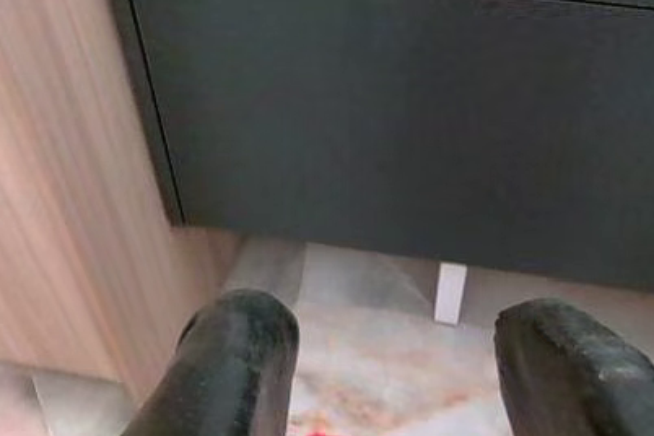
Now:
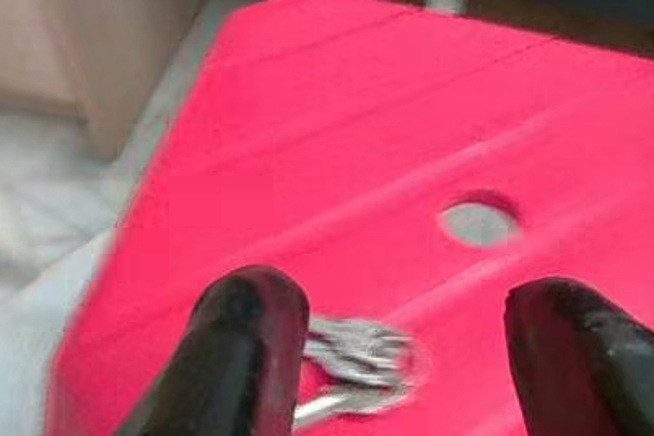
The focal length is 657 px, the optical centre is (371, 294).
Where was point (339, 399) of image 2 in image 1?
out of view
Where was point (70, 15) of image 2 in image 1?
[116, 320]
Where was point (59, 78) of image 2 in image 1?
[106, 364]
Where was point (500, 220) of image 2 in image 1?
out of view
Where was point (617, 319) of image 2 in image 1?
on the gripper
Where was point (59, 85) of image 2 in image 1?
[106, 368]
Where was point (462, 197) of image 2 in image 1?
out of view
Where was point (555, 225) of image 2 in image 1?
out of view
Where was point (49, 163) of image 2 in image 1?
[97, 426]
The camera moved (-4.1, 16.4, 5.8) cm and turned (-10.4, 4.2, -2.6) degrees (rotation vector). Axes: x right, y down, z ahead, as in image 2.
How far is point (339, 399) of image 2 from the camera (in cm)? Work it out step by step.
In image 1: out of view, so can't triangulate
Estimated depth ≈ 20.1 cm
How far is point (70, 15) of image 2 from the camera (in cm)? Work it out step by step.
In image 1: (116, 320)
Lens distortion: small
Corrected for the turn = (116, 320) rotated by (10.4, -4.2, 2.6) degrees = (57, 186)
Parallax in y = 186 - 15 = 171 px
Pixels from centre = 186 - 294 = -108 px
Depth = (focal length · move down - pixels from centre · move ahead) / parallax = (657 · 16.4 - (-108) · 5.8) / 171 = (10774.8 - (-626.4)) / 171 = 11401.2 / 171 = 66.7 cm
